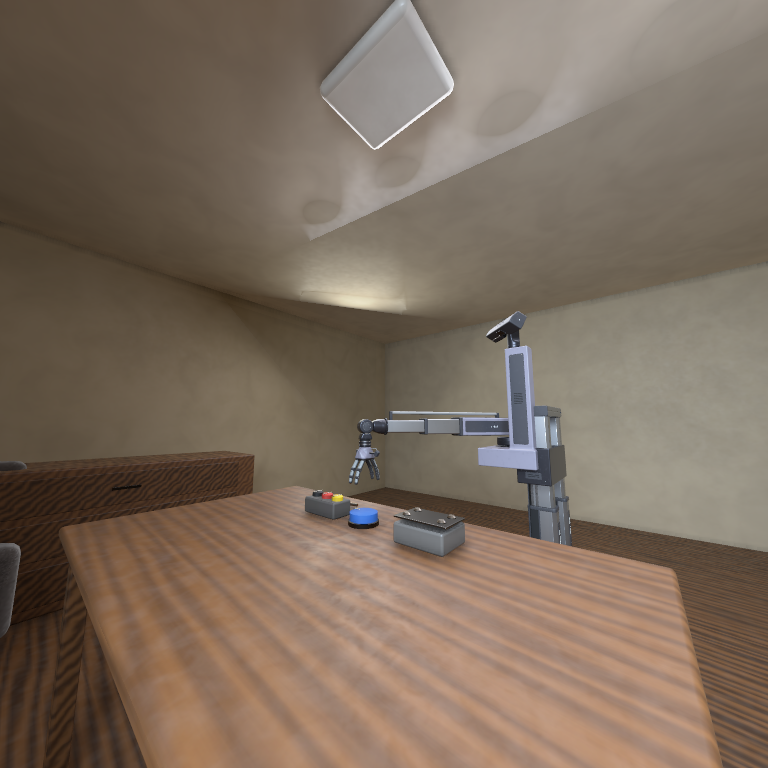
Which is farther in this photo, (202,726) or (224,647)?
(224,647)

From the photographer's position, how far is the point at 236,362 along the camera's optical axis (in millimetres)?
3658

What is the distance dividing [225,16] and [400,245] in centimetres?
168.0

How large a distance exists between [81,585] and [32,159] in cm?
252.4

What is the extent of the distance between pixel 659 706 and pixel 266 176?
2546mm

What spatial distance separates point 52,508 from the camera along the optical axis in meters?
1.865

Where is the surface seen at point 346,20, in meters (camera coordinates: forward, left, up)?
(1.178, 0.145, 1.407)

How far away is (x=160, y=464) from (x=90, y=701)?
1.352 metres

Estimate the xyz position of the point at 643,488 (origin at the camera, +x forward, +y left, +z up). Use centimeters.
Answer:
(331.2, -282.4, -113.7)

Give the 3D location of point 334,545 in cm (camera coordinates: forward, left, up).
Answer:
(88.7, 14.4, -47.1)

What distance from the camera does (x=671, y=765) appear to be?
31.5 cm

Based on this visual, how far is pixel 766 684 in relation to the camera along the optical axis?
133.9cm

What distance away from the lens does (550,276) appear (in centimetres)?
320.4

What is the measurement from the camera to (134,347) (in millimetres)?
2919

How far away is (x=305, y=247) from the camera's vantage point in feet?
8.820

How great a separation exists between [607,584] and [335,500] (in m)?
0.832

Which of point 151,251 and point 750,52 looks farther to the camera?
point 151,251

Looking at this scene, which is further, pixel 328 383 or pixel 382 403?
pixel 382 403

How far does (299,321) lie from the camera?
440.7 cm

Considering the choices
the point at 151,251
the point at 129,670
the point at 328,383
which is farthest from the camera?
the point at 328,383

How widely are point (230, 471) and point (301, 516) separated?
185.6cm

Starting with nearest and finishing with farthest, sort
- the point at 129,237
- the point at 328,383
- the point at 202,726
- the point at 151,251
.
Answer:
the point at 202,726 < the point at 129,237 < the point at 151,251 < the point at 328,383

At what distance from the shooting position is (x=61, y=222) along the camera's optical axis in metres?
2.361
